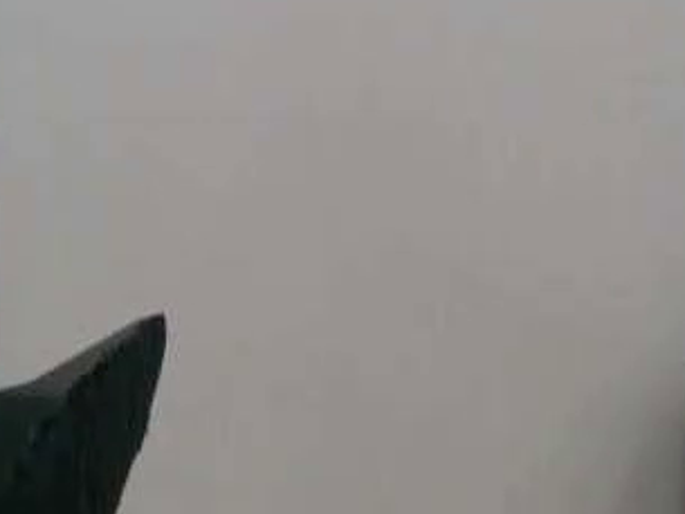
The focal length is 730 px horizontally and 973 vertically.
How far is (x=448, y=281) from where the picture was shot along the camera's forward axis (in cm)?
45.7

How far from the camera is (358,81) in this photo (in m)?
0.47

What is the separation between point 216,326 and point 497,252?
0.18 m

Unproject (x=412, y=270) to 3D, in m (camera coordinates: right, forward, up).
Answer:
(0.045, 0.460, -0.007)

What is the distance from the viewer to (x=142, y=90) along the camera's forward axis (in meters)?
0.49

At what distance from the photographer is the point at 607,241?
1.456ft

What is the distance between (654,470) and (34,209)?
0.42 meters

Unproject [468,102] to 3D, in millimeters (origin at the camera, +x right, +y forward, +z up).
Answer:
(80, 459, 72)

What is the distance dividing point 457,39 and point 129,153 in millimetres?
218

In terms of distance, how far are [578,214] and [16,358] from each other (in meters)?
0.37

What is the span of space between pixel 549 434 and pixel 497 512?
0.163ft

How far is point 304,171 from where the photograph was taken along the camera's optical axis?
47.1 cm

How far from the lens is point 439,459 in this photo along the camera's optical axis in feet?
1.49

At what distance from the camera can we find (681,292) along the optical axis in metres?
0.44

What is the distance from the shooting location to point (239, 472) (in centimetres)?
47.0

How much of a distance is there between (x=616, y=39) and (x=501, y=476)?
217mm

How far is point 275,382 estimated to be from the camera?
469 mm

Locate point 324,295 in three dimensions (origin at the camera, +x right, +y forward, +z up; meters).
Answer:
(-0.010, 0.467, -0.019)
